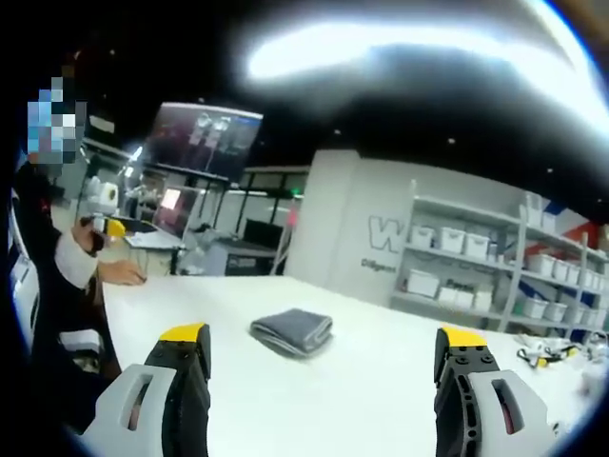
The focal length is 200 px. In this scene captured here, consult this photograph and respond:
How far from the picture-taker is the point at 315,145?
10.824 feet

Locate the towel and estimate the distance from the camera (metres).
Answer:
[292,332], 0.452 metres

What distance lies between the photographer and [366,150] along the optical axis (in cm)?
301.6

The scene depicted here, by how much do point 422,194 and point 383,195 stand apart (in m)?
0.588

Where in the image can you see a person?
[72, 262]

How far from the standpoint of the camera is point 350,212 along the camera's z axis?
3045 millimetres

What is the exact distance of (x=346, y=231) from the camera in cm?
302.9

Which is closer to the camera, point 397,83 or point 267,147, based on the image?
point 397,83

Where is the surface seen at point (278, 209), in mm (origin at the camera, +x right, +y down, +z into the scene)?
(-847, -577, 4211)

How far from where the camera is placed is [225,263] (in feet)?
7.413

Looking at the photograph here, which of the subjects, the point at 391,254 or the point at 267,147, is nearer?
the point at 391,254

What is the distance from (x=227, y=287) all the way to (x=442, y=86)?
247.6 cm

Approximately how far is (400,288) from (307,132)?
9.055 ft

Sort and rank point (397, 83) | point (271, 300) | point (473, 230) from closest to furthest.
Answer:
point (271, 300) → point (397, 83) → point (473, 230)

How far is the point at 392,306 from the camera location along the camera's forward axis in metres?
2.539

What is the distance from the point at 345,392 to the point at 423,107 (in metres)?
2.575

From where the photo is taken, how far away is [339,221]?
9.626ft

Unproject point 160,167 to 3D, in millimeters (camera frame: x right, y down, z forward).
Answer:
(-729, -324, 676)

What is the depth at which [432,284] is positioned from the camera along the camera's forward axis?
2.092 meters
